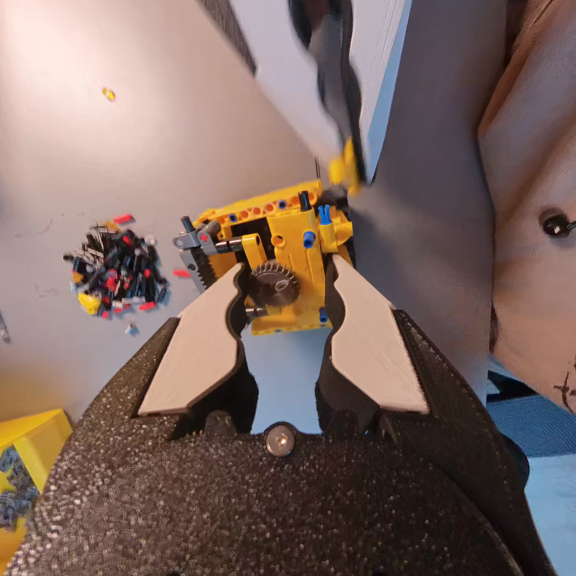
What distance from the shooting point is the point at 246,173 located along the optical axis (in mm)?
213

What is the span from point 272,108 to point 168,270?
0.170 meters

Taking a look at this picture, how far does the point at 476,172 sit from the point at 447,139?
3.8cm

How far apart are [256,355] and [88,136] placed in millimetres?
249

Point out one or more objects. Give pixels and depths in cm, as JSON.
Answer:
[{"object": "grey table", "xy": [156, 140], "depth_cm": 21.1}, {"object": "yellow brick model", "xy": [280, 246], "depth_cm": 12.5}, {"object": "dark toothed gear", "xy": [276, 286], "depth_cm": 12.5}]

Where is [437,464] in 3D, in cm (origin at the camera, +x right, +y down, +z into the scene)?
(3.2, 3.8, 5.2)

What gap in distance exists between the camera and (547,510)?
0.986m

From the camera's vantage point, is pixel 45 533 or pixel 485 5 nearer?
pixel 45 533

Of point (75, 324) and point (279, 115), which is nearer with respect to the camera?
point (279, 115)

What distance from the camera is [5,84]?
0.678 feet

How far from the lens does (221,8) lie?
0.308 ft

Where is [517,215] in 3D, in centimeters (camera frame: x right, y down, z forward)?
(16.8, -5.3, 17.7)

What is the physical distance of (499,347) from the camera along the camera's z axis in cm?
22.7

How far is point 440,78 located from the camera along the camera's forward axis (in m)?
0.193

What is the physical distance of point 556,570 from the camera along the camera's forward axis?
1.064 metres

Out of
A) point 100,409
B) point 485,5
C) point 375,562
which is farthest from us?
point 485,5

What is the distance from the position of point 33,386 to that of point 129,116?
295mm

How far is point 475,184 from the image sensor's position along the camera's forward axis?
8.11 inches
